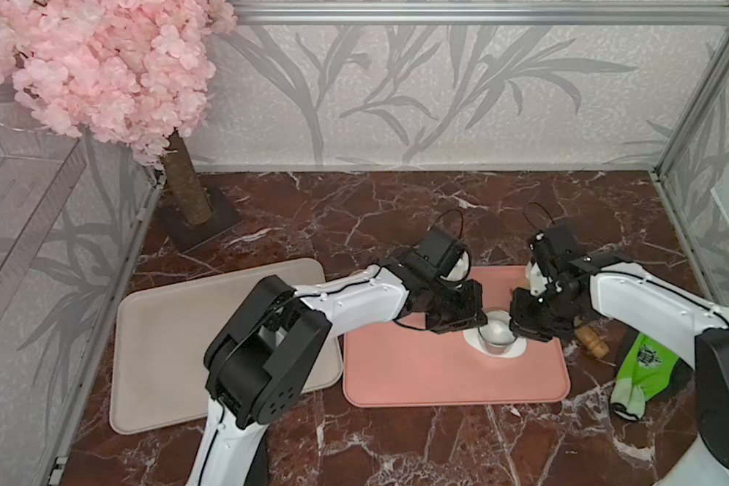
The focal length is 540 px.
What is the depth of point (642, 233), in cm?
111.8
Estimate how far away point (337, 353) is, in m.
0.934
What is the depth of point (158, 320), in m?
0.981
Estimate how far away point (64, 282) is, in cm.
95.1
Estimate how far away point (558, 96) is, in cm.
113.2
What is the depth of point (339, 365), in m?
0.919
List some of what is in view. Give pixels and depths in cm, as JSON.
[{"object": "pink cherry blossom tree", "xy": [107, 23], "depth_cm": 70.0}]
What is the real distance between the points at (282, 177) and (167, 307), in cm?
37.7
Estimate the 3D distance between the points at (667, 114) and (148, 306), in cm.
113.7
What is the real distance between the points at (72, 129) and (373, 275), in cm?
44.7
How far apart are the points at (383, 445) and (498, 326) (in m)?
0.283
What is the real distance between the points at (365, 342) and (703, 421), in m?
0.556
